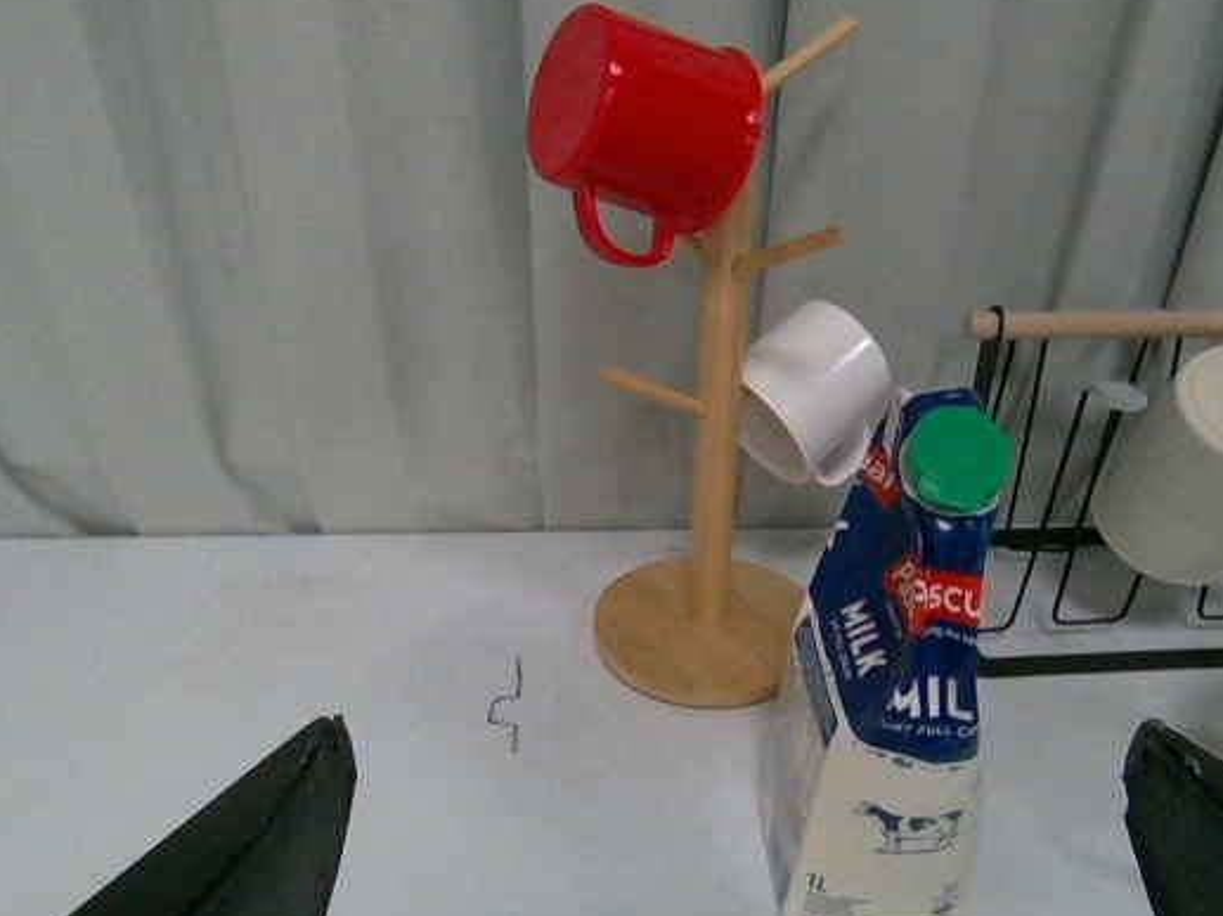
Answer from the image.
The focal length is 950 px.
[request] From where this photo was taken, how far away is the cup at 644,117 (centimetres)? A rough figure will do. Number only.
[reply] 33
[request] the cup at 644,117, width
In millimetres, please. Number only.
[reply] 87
